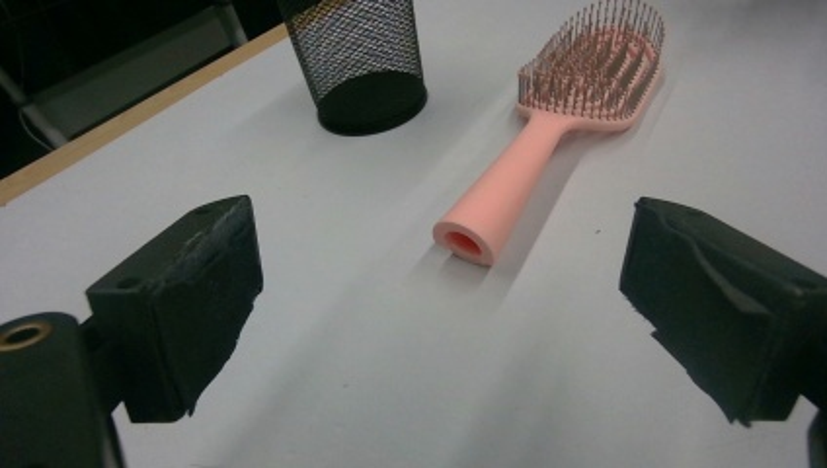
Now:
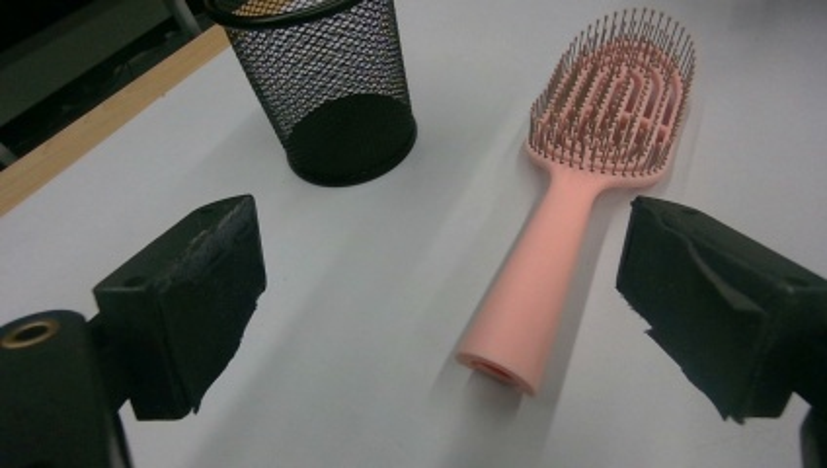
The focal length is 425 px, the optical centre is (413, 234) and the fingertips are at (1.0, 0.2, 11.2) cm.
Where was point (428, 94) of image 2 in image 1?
[441, 73]
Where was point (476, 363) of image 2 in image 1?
[450, 240]
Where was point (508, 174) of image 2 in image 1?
[499, 126]
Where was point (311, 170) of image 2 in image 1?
[336, 123]
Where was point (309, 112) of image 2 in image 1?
[340, 82]
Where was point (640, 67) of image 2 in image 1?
[617, 41]
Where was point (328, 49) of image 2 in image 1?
[360, 33]
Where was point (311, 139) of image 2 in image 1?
[339, 100]
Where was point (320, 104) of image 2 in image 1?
[350, 77]
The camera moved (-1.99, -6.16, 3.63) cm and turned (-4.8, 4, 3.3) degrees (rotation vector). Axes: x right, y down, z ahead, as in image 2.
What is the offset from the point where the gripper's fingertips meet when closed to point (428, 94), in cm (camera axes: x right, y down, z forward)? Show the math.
Same point in image 1: (441, 73)
Lens distortion: small
With the camera's turn undone = (441, 73) rotated by (4.8, -4, -3.3) degrees = (401, 31)
Shift in y = 31 − 94 = -63 px
Pixels from centre = 31 − 234 = -203 px
Depth = (focal length × move down − pixels from centre × move ahead) ÷ shift = (425 × (-6.16) − (-203) × 3.63) ÷ (-63) = (-2618 − (-736.89)) ÷ (-63) = -1881.11 ÷ (-63) = 29.9 cm
Right of the camera = (x − centre x) × depth ÷ focal length = (428 − 413) × 29.9 ÷ 425 = 1.1 cm
Down from the camera = (y − centre y) × depth ÷ focal length = (94 − 234) × 29.9 ÷ 425 = -9.8 cm
Offset = (right, down, depth) − fingertips = (1.1, -9.8, 29.9) − (1.0, 0.2, 11.2) = (0.1, -10.0, 18.7) cm
Is that point where the fingertips would close? no
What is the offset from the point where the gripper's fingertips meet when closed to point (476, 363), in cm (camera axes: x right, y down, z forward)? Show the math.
Same point in image 1: (450, 240)
Lens distortion: small
With the camera's turn undone = (450, 240) rotated by (4.8, -4, -3.3) degrees = (420, 203)
Shift in y = 203 − 363 = -160 px
Pixels from centre = 203 − 234 = -31 px
Depth = (focal length × move down − pixels from centre × move ahead) ÷ shift = (425 × (-6.16) − (-31) × 3.63) ÷ (-160) = (-2618 − (-112.53)) ÷ (-160) = -2505.47 ÷ (-160) = 15.7 cm
Right of the camera = (x − centre x) × depth ÷ focal length = (476 − 413) × 15.7 ÷ 425 = 2.3 cm
Down from the camera = (y − centre y) × depth ÷ focal length = (363 − 234) × 15.7 ÷ 425 = 4.8 cm
Offset = (right, down, depth) − fingertips = (2.3, 4.8, 15.7) − (1.0, 0.2, 11.2) = (1.3, 4.6, 4.5) cm
Is that point where the fingertips would close? no
